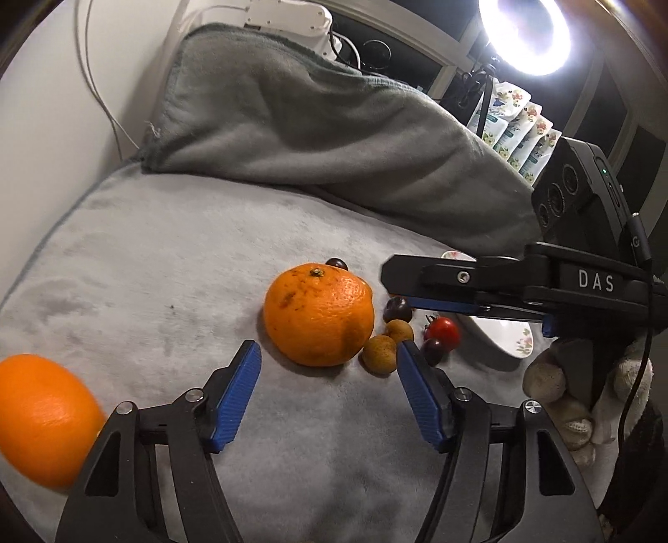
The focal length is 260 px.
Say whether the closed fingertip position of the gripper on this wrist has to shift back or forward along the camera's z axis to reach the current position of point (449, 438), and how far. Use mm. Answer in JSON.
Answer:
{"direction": "back", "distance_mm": 71}

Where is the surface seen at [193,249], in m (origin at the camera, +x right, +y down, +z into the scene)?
(-0.111, -0.024, 0.190)

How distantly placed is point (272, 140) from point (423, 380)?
0.307 metres

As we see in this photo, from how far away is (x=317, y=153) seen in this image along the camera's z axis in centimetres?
30.1

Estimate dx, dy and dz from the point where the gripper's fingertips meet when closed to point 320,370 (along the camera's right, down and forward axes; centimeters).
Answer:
(-0.5, 2.7, 3.2)

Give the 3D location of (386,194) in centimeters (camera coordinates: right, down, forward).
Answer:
(8.4, -12.1, 35.1)

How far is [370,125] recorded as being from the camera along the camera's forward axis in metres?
0.285

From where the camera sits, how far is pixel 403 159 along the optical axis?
307mm

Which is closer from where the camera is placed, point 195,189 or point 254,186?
point 195,189

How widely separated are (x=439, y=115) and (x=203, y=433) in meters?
0.399

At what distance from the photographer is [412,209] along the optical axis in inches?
14.61

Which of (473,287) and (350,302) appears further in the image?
(350,302)

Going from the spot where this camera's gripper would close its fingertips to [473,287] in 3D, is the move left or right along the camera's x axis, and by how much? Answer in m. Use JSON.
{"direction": "right", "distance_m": 0.060}

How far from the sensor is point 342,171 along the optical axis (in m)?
0.308

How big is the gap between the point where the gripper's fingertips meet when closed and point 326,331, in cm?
1.1

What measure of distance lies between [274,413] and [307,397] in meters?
0.024

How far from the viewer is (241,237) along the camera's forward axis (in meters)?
0.225

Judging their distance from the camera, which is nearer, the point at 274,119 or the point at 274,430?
the point at 274,430

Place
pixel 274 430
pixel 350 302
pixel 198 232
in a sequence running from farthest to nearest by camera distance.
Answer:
pixel 198 232 → pixel 350 302 → pixel 274 430

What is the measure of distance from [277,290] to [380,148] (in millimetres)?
250

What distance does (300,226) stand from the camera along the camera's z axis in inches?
10.80

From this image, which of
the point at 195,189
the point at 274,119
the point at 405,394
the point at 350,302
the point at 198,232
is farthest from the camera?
the point at 274,119

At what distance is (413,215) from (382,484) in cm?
36.4

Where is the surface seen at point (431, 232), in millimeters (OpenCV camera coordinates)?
(177, -78, 410)

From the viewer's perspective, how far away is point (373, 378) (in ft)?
0.567

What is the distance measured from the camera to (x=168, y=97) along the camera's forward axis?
194mm

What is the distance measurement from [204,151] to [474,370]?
0.385 meters
